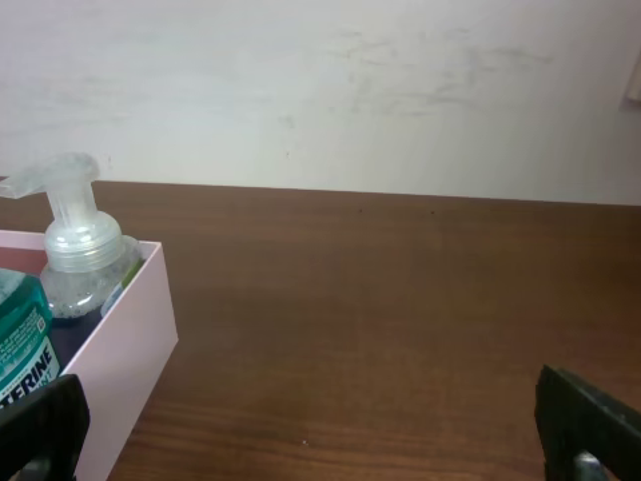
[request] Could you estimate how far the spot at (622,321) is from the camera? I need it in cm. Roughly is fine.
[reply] 40 cm
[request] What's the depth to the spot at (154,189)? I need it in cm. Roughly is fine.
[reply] 62 cm
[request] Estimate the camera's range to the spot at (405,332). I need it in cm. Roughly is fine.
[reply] 37 cm
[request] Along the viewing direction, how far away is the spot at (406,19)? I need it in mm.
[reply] 520 mm
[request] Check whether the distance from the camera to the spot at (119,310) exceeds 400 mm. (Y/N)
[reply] N
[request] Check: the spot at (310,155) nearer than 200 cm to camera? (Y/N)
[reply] Y
